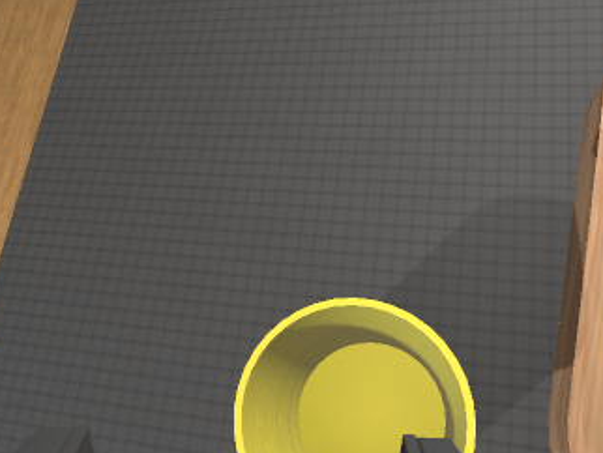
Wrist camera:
> What's the distance to the mug at <343, 423> from the camera position? No need to be exact.
287 mm
> Which of these two is further from the camera: pixel <448, 98>, pixel <568, 347>?
pixel <448, 98>
> Pixel <167, 212> and the mug at <343, 423>: distance? No need to be exact.
189 mm
> Compute the depth of pixel <457, 115> in camera coordinates. No need to be exact.
346 mm
> I want to know how far pixel <206, 186> is from the camera. No need to be exact.
366 mm
> Estimate how far from the lens pixel <167, 212> is. No need to be exact.
365 mm
> How much distance separates the camera from pixel <394, 23>? No need to be exact.
382 mm
